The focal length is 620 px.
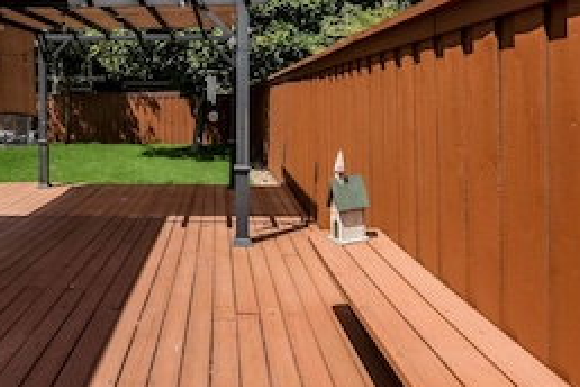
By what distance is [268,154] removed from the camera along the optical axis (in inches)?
440

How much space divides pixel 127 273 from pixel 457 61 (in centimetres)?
269

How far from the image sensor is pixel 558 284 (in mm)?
1830

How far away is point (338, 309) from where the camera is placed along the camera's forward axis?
3.65 metres

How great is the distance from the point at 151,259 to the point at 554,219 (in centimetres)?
329

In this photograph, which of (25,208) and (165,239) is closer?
(165,239)

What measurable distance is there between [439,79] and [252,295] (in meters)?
1.80

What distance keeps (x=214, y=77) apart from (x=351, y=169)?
1044 centimetres

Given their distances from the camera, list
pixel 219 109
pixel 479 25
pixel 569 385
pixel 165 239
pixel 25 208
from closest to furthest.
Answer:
pixel 569 385
pixel 479 25
pixel 165 239
pixel 25 208
pixel 219 109

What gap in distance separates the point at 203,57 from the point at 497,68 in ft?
39.2

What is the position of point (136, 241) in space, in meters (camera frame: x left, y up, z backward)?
(1.31, -0.39, -5.17)

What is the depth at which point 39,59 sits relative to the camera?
794cm

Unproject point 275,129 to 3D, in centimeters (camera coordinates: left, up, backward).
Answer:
(29, 105, -997)

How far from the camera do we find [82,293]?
374cm

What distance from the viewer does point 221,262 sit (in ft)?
15.0

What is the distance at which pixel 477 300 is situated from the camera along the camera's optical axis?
7.94ft

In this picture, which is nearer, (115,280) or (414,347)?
(414,347)

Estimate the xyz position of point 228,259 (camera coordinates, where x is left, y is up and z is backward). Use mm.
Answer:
(484, -468, -4648)

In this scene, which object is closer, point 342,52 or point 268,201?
point 342,52

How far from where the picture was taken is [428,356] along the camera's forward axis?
81.0 inches

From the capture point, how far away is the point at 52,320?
3.25 m

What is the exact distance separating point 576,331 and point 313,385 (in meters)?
1.17

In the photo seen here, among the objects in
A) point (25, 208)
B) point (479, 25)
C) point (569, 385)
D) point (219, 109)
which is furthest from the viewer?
point (219, 109)
